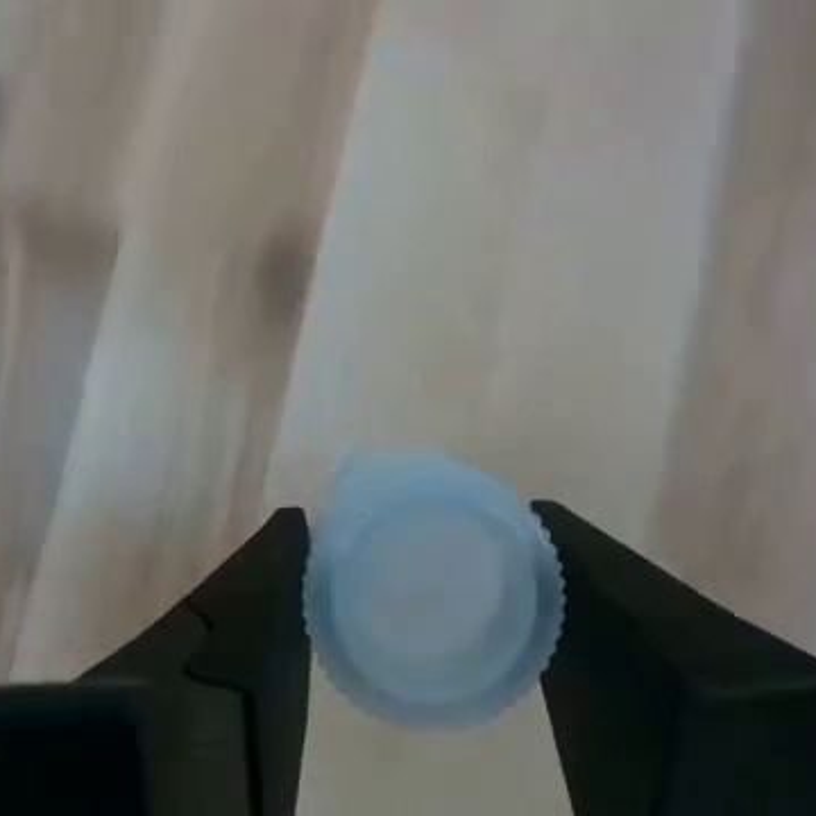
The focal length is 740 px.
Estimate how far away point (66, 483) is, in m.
0.160
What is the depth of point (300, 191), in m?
0.168
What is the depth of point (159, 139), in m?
0.167
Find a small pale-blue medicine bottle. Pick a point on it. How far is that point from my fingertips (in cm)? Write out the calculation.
Where the fingertips would meet: at (410, 544), depth ~ 11.0 cm
Small pale-blue medicine bottle: at (429, 583), depth ~ 8.5 cm
Ahead = object depth - fingertip depth = 8.5 - 11.0 = -2.5 cm
Right of the fingertips ~ 0.0 cm
Down from the fingertips ~ 0.0 cm
Distance = sqrt(ahead**2 + right**2 + down**2) = sqrt((-2.5)**2 + 0.0**2 + 0.0**2) = 2.5 cm
